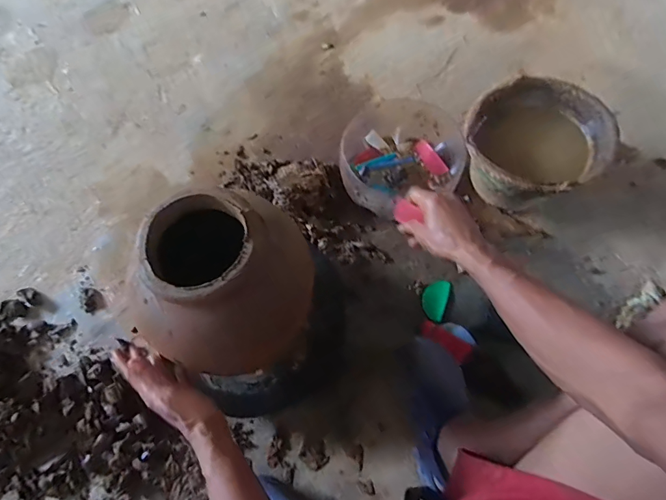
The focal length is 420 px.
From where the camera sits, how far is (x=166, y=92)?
105.3cm

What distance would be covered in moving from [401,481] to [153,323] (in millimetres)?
503

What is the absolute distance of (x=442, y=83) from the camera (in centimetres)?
107.9

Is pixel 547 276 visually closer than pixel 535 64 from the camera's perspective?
Yes

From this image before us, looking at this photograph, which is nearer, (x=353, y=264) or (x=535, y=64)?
(x=353, y=264)

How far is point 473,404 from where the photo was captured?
2.340 ft

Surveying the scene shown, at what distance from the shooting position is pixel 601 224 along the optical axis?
0.913 meters

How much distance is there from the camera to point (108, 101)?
1029 millimetres

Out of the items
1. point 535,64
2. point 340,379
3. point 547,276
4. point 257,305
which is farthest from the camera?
point 535,64

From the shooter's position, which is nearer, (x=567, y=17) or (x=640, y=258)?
(x=640, y=258)

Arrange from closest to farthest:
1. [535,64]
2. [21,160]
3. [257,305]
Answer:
[257,305]
[21,160]
[535,64]

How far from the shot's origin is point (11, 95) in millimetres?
1048

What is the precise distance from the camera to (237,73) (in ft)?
3.566

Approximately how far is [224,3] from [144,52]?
0.269 m

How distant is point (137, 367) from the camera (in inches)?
19.01

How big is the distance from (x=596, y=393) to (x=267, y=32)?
109.9cm

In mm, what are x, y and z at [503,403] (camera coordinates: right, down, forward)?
(289, 262, 744)

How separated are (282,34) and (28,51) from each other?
27.70 inches

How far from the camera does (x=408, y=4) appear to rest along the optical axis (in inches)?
46.52

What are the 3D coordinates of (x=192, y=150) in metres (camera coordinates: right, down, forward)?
(-0.336, -0.236, 0.981)

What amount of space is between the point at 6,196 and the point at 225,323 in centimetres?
80.1

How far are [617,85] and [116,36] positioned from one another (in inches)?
50.31

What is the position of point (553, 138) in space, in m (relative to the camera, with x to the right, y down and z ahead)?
(0.435, -0.222, 0.876)
